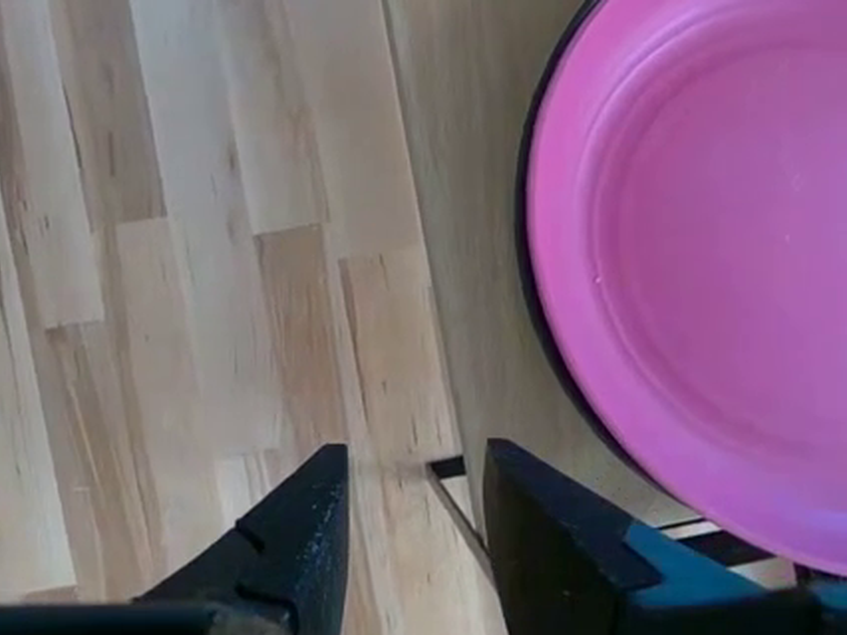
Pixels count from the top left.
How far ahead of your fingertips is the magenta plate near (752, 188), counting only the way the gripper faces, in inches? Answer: 4.5 in
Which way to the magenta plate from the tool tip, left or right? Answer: right
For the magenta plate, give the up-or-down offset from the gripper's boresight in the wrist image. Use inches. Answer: up by 1.4 in
